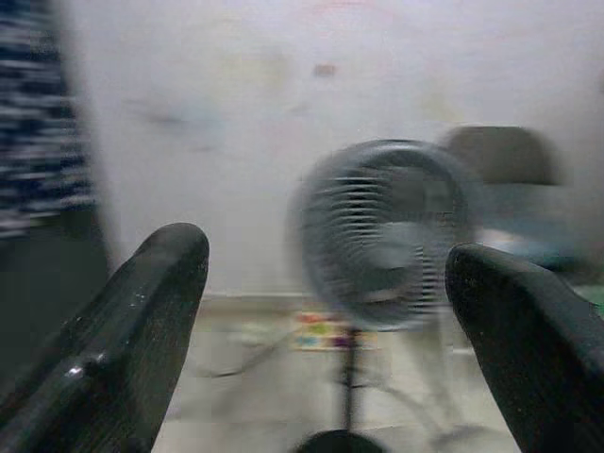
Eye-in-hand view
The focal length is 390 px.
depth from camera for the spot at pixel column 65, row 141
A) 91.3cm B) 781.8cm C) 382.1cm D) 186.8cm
A
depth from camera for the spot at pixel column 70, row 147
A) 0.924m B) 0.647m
A
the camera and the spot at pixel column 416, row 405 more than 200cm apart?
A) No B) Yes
A
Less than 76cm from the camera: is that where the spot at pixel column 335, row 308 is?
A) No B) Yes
B
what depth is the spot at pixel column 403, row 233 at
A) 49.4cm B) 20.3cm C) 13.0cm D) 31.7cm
A
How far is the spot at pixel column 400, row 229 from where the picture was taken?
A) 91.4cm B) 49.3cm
B
